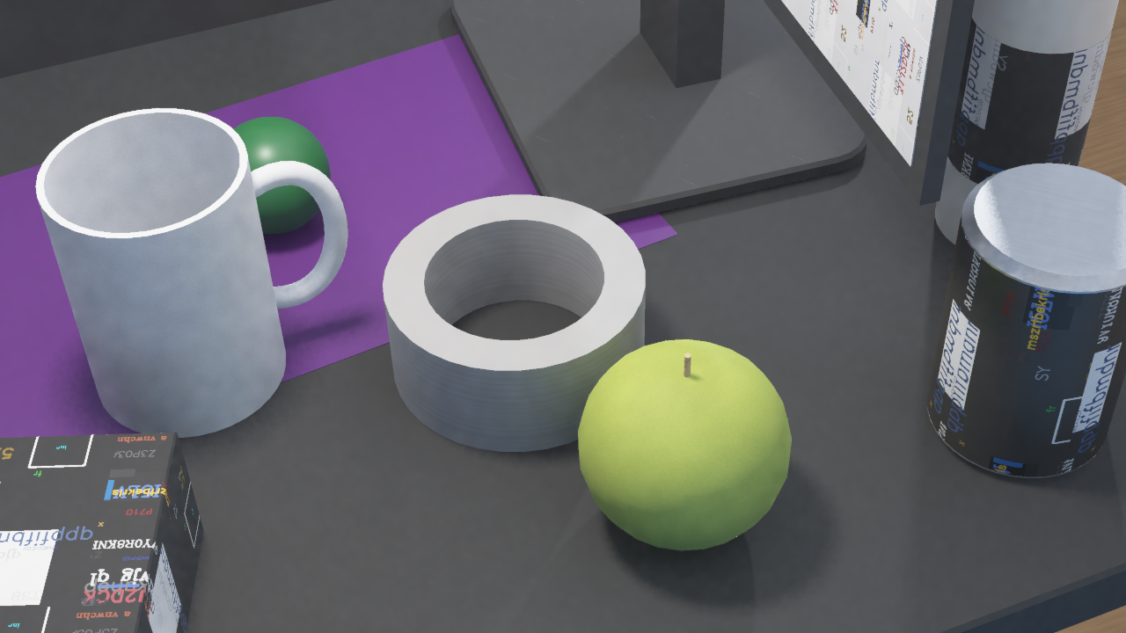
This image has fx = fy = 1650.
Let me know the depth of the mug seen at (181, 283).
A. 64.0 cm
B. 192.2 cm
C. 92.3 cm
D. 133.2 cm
A. 64.0 cm
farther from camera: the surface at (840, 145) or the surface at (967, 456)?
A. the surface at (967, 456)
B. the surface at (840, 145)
B. the surface at (840, 145)
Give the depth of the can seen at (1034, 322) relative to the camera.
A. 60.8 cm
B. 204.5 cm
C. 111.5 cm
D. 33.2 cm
A. 60.8 cm
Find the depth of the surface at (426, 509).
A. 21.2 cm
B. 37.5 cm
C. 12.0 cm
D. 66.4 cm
D. 66.4 cm
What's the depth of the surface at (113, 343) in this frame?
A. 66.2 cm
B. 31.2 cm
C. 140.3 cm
A. 66.2 cm
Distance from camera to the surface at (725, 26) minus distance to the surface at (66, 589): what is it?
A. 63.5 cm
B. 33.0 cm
B. 33.0 cm
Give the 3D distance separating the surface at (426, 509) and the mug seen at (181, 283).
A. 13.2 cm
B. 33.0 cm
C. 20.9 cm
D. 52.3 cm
A. 13.2 cm
